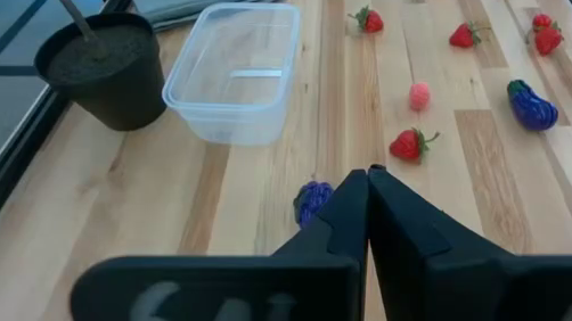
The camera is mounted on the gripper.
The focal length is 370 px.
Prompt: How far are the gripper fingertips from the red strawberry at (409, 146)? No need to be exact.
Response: 289 millimeters

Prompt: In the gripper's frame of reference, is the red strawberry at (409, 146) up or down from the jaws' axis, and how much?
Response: down 104 millimeters

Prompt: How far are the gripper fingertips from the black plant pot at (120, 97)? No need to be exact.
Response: 365 millimeters

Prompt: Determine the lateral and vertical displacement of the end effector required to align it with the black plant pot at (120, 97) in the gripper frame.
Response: left 234 millimeters, then down 55 millimeters

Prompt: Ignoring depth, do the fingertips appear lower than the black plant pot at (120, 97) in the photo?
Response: yes

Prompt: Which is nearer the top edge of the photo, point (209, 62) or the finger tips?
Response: point (209, 62)

